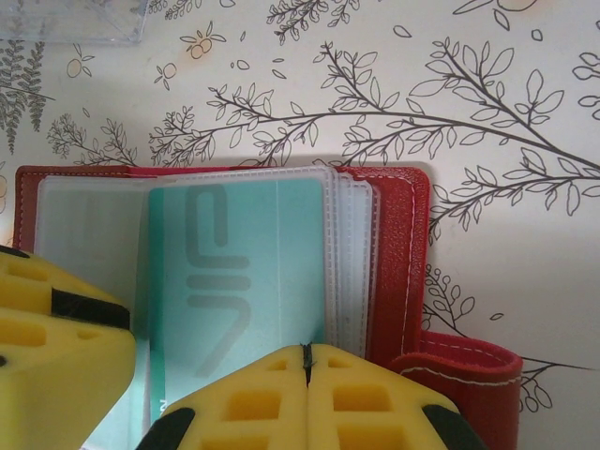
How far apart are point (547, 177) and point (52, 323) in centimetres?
12.0

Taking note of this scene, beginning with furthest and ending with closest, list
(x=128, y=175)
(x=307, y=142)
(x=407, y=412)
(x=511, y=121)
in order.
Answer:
(x=128, y=175) > (x=307, y=142) > (x=511, y=121) > (x=407, y=412)

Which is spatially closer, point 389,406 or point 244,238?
point 389,406

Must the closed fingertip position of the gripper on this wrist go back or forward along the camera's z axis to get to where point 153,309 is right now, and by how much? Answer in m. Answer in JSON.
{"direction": "forward", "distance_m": 0.018}

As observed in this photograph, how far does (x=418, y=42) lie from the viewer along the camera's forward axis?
97 millimetres

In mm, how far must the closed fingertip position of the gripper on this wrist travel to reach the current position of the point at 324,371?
19

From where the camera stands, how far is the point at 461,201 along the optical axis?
0.300 feet

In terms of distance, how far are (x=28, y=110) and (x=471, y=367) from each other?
0.195 m

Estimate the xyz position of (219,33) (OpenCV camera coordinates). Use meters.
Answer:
(-0.028, -0.064, 0.122)

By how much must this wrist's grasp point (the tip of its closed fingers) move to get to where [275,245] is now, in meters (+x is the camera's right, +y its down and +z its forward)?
(-0.008, -0.030, 0.004)

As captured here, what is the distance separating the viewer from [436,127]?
9.4 cm

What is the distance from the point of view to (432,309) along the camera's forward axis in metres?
0.093

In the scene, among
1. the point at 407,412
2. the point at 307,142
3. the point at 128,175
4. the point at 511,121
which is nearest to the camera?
the point at 407,412

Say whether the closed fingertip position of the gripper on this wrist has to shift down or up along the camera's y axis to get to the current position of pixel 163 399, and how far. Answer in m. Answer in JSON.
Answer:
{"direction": "down", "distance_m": 0.018}

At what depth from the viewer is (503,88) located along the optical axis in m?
0.089

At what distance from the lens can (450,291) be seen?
91mm

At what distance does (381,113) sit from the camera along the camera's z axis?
0.100m

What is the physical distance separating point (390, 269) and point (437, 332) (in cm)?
2.0

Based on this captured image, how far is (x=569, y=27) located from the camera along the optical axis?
84 millimetres

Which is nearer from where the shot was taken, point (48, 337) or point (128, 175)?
point (48, 337)

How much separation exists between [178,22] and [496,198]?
4.72 inches

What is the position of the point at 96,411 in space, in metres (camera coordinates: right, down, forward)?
(-0.049, 0.044, 0.085)

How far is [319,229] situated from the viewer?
94 millimetres

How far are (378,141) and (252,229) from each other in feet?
0.137

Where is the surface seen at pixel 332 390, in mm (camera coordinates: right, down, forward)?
(6, 31, 69)

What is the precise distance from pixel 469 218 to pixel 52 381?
9.8 cm

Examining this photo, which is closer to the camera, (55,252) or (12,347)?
(12,347)
